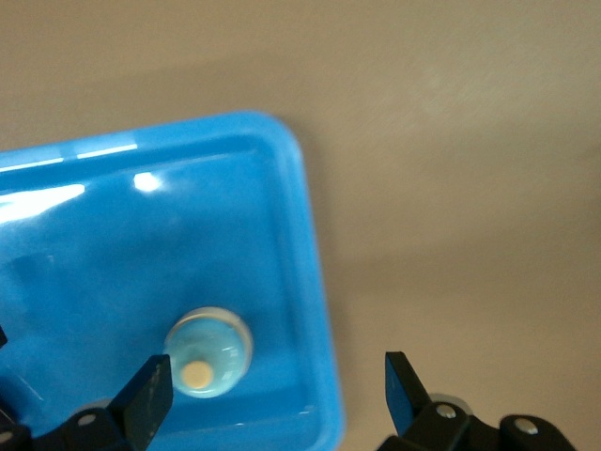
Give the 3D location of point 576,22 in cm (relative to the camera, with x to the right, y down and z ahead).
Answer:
(19.3, -14.4, 25.4)

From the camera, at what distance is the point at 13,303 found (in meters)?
0.281

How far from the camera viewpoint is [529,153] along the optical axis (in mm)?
269

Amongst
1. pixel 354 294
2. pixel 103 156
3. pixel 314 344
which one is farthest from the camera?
pixel 354 294

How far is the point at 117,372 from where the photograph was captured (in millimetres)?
293

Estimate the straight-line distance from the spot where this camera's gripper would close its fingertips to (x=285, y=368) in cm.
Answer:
14.1

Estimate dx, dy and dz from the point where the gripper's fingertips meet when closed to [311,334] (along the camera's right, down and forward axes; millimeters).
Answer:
(17, 16, 93)

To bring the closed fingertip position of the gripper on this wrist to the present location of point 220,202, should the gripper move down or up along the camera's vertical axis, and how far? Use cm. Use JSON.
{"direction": "up", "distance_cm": 7.8}

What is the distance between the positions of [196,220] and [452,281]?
0.203 metres

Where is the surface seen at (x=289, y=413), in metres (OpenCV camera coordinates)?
(-0.011, 0.154, 0.298)

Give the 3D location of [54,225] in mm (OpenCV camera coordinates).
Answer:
(-186, -1, 271)

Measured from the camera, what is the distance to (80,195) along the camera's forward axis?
0.878ft

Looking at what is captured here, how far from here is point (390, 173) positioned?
270 millimetres

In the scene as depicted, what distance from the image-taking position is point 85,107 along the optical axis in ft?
0.854

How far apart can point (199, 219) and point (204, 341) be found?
0.289 ft

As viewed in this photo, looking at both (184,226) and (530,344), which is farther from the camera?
(530,344)

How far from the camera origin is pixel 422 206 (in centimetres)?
27.5

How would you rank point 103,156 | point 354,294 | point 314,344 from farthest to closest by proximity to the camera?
point 354,294
point 314,344
point 103,156

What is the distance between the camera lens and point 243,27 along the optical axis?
253 mm

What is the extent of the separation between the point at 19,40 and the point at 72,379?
0.257 m

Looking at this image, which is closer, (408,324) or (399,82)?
(399,82)

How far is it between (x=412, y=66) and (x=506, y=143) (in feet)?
0.296

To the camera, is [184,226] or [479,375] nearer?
[184,226]

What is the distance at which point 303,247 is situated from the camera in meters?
0.247

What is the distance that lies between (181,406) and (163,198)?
17.2 centimetres

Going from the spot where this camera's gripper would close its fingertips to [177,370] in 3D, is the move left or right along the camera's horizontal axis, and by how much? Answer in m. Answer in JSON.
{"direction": "left", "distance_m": 0.077}

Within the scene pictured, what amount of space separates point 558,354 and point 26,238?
0.431m
